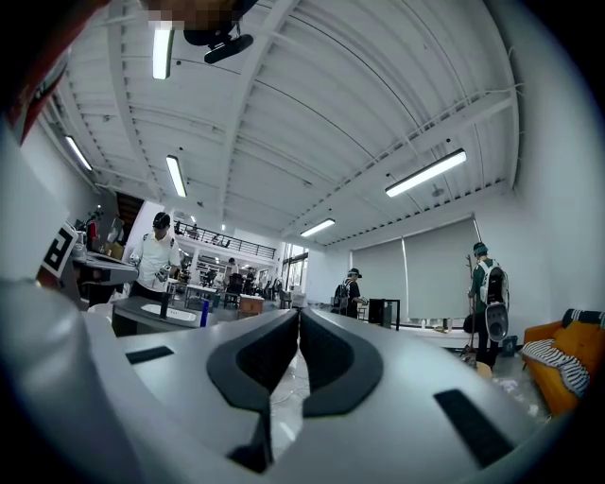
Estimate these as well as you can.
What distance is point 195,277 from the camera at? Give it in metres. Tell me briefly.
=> It's roughly 3.30 m from the lens.
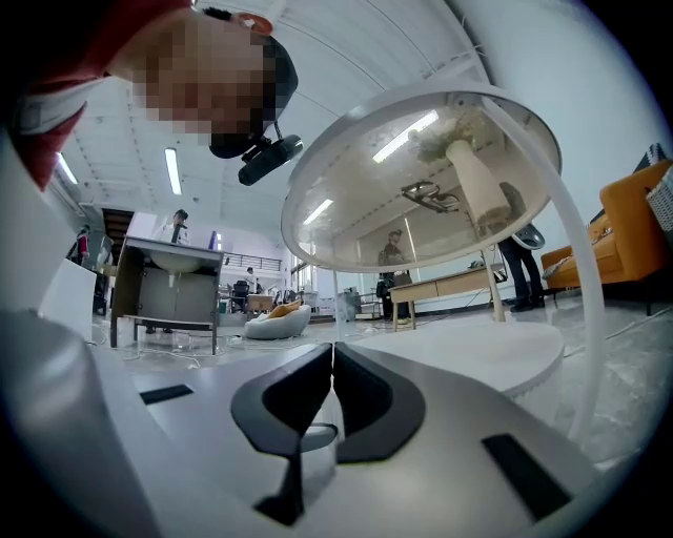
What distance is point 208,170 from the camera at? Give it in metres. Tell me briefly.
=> It's roughly 2.28 m from the lens.
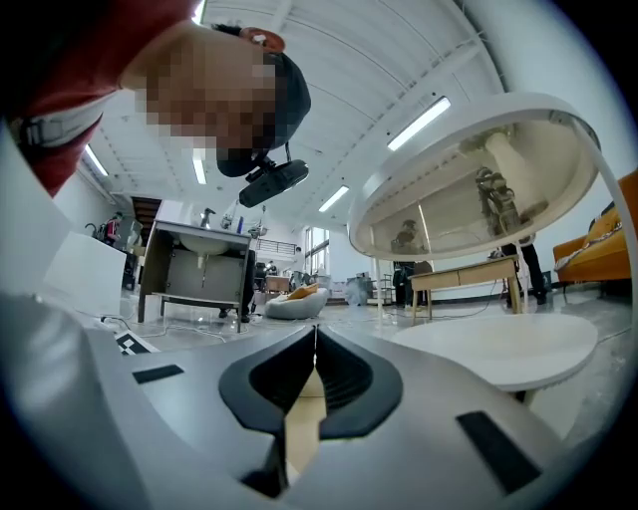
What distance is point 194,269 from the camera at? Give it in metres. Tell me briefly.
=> It's roughly 1.21 m from the lens.
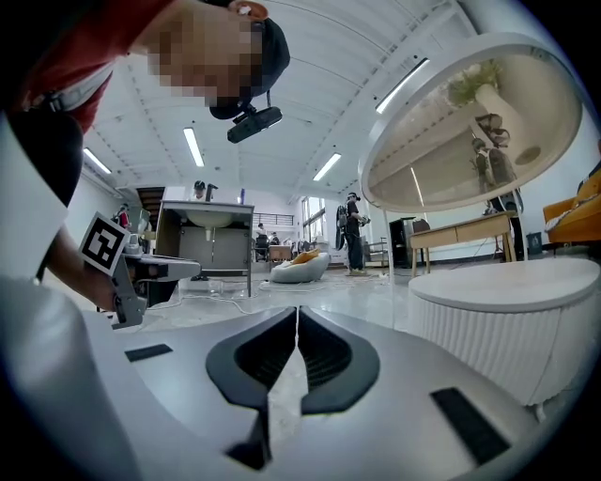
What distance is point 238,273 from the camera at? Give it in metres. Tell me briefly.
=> It's roughly 1.30 m from the lens.
